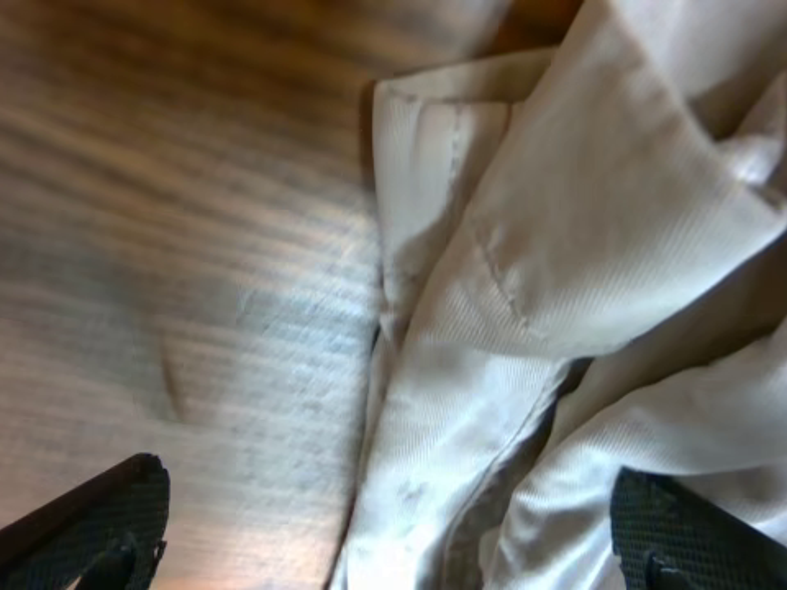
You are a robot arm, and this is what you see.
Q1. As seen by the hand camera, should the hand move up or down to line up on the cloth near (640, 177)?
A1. Up.

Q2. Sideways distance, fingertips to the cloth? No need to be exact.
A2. 33 mm to the right.

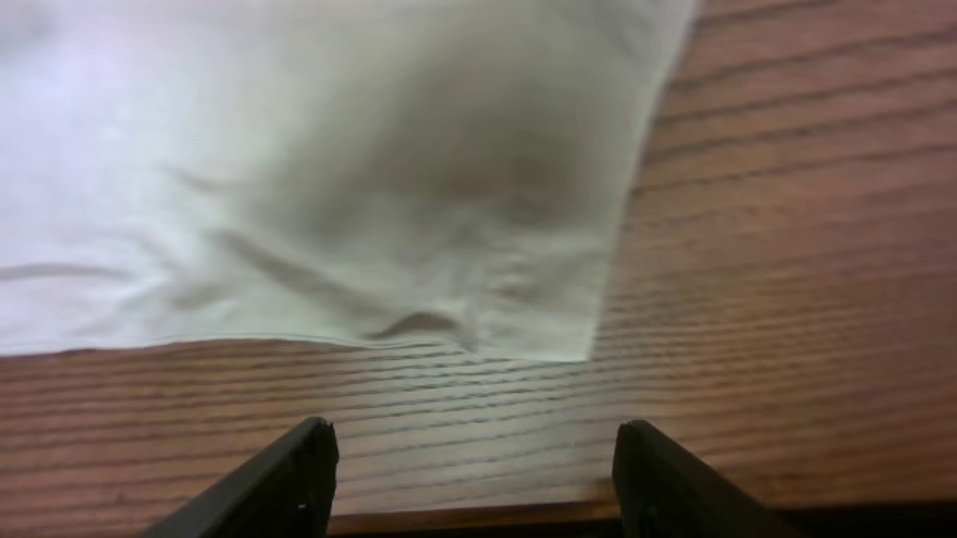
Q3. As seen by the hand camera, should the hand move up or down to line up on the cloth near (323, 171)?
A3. Up.

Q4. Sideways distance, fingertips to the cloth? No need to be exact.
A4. 41 mm to the left.

